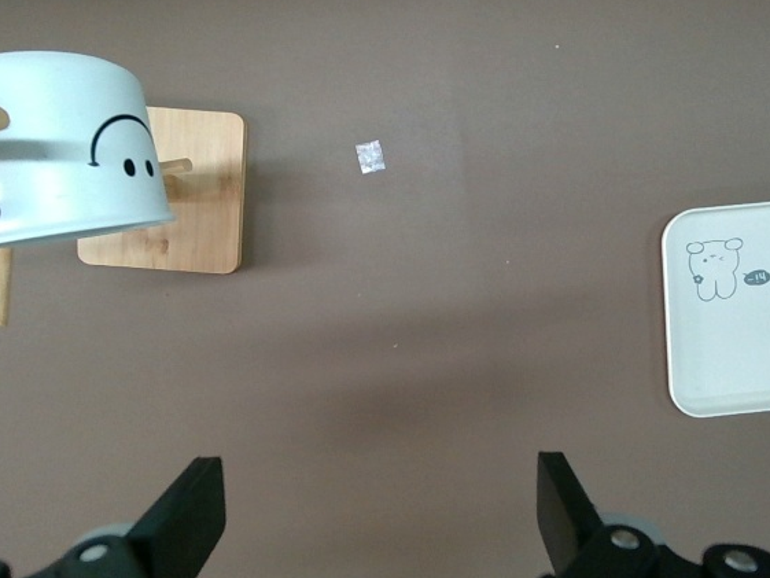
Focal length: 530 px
How should I move, left or right, to get my gripper in line with the small pale scrap at 372,162? left
The small pale scrap at 372,162 — how far ahead of the fingertips along the approach axis? Measure in centimeters. around 38.5 cm
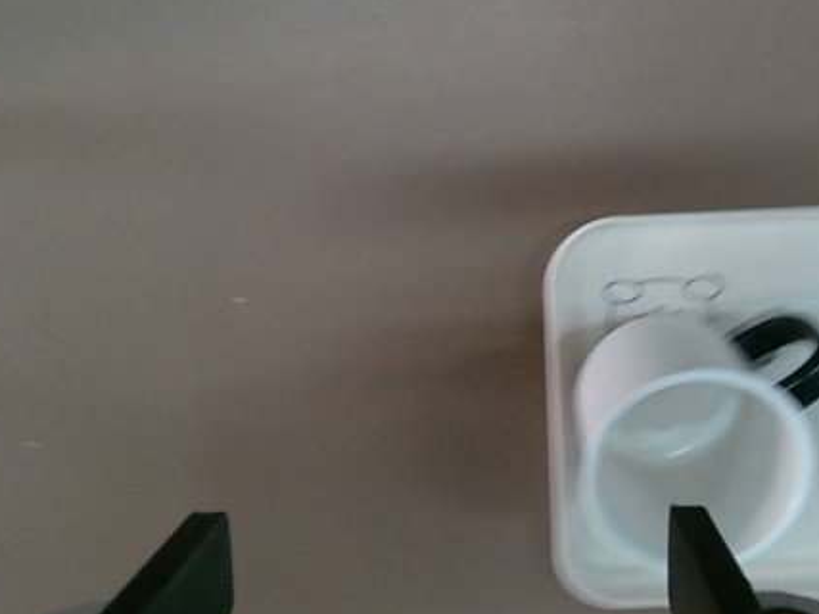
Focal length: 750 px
How should I move, left or right, to get my gripper in line with the cup at 679,419? right
The cup at 679,419 — how far ahead of the fingertips along the approach axis? Measure in centimeters. around 22.5 cm
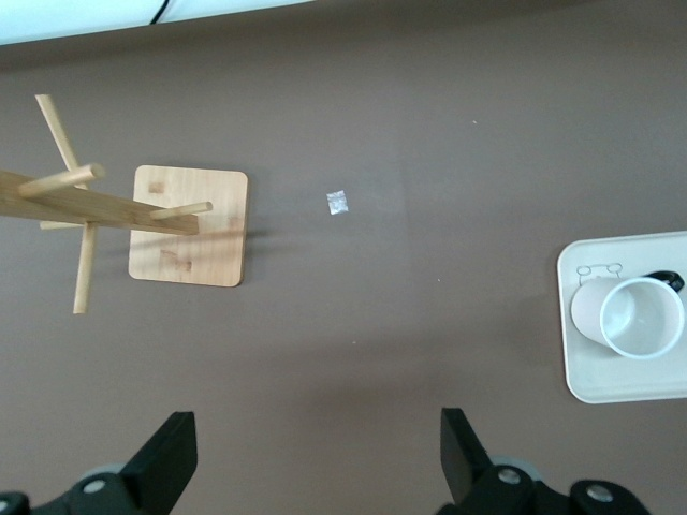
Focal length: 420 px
The small pale scrap at 337,199 — how far ahead of the fingertips along the approach axis? Measure in centimeters. around 42.2 cm
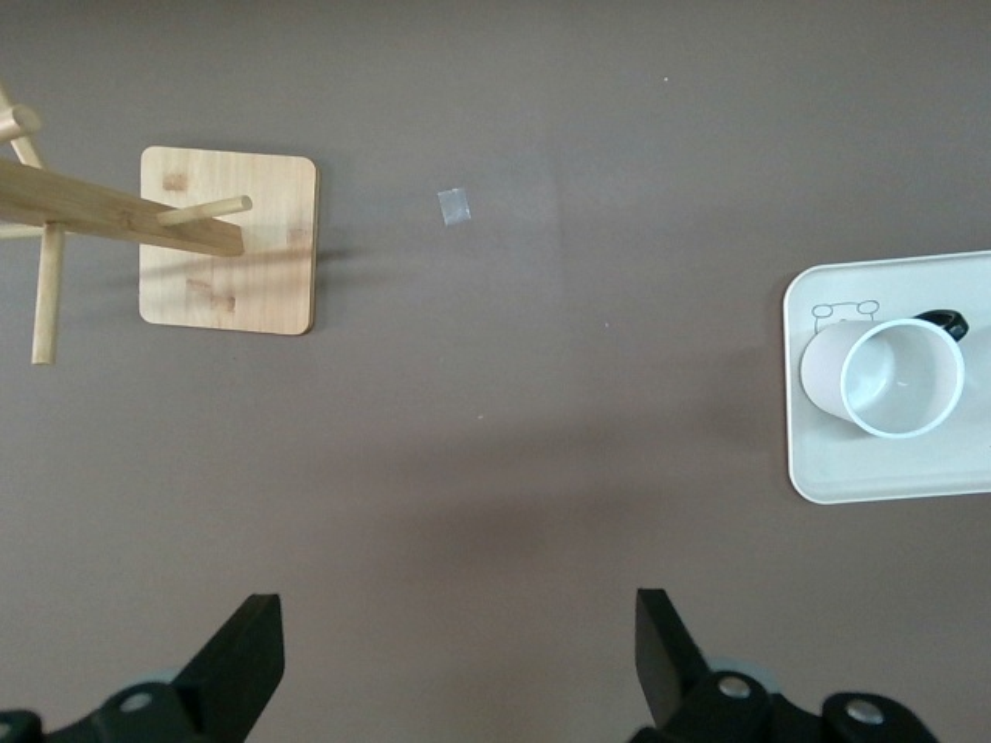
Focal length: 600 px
The small pale scrap at 456,209 — how far ahead of the fingertips along the approach axis? Measure in centimeters. around 39.6 cm
